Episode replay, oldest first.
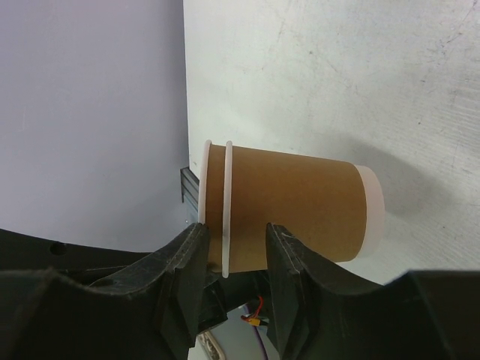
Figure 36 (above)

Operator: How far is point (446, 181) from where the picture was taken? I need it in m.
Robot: 0.186 m.
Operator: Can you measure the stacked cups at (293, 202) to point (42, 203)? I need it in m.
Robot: 0.527 m.
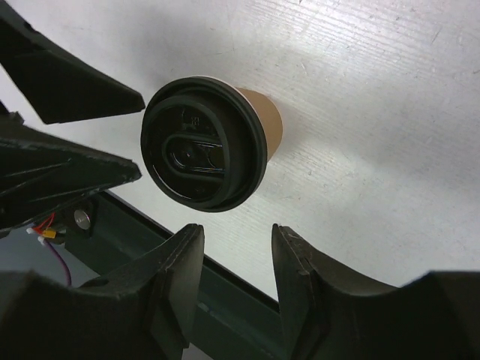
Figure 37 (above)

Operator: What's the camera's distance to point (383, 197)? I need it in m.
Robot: 0.245 m.
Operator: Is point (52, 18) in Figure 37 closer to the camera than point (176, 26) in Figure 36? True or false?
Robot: True.
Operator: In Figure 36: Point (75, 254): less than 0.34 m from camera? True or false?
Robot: True.
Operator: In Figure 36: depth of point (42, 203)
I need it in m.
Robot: 0.522 m.
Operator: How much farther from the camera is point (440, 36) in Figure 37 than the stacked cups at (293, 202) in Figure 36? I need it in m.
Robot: 0.040 m.
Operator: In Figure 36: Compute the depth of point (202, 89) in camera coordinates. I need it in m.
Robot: 0.469 m.
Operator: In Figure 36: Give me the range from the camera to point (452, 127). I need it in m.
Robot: 0.177 m.
